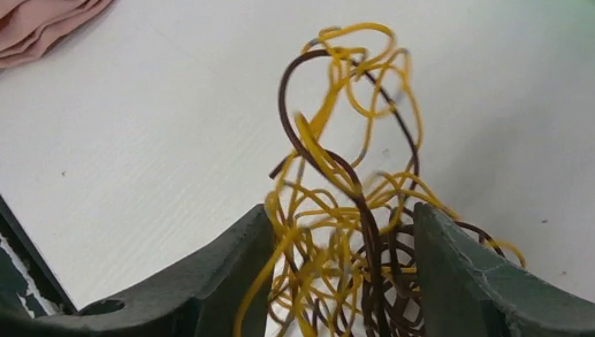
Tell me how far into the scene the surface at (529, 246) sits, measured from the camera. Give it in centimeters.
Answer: I'd estimate 18.6 centimeters.
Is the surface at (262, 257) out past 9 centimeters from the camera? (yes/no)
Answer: Yes.
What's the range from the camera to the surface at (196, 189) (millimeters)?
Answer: It's roughly 240 millimeters from the lens.
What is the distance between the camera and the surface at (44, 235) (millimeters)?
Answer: I'd say 260 millimeters.
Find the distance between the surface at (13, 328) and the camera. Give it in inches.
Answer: 1.7 inches from the camera.
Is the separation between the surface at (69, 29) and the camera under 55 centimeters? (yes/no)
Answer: Yes.
